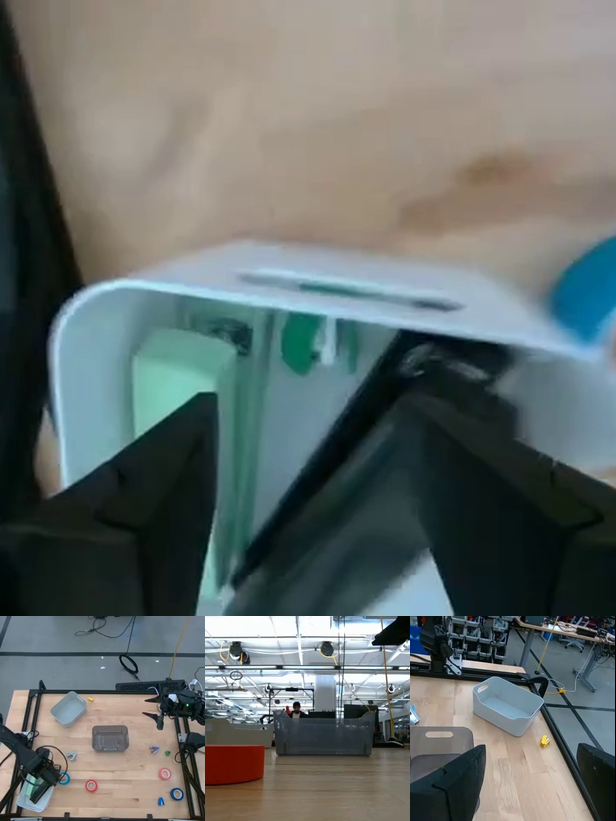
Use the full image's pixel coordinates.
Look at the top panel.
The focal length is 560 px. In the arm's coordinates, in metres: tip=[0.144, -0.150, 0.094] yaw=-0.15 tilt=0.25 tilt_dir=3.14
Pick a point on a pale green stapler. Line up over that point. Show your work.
Pale green stapler: at (177, 385)
Spot straight below the gripper: (351, 275)
Offset right in the image ~ -0.051 m
Offset up in the image ~ -0.031 m
Image right, in the arm's axes = (cos(yaw), sin(yaw)) = (cos(-0.15), sin(-0.15)) = (0.989, -0.149)
Image up, in the arm's axes = (-sin(yaw), cos(yaw)) = (0.149, 0.989)
Move = offset right * image right + offset up * image up = -0.051 * (0.989, -0.149) + (-0.031) * (0.149, 0.989) = (-0.055, -0.023) m
New position = tip + move = (0.144, -0.150) + (-0.055, -0.023) = (0.089, -0.173) m
Length of the move = sqrt((-0.055)**2 + (-0.023)**2) = 0.060 m
Lined up to begin with (within 0.02 m)? 0.060 >= 0.02, so no
